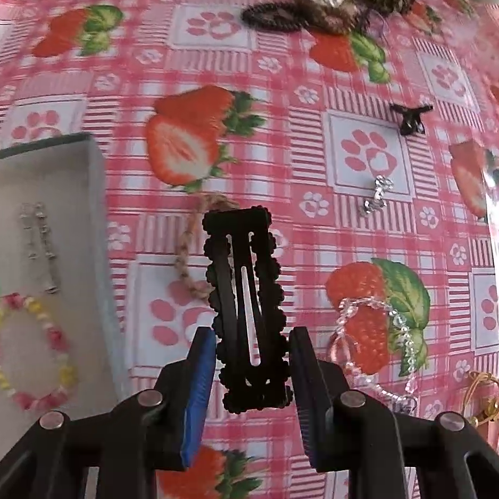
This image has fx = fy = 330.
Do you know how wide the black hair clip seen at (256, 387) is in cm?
2.4 centimeters
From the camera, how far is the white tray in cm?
17.3 centimeters
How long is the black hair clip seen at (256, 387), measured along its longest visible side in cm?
7.8 centimeters
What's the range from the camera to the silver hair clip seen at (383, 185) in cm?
22.9 centimeters
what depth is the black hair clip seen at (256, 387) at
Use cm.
11.8 centimeters
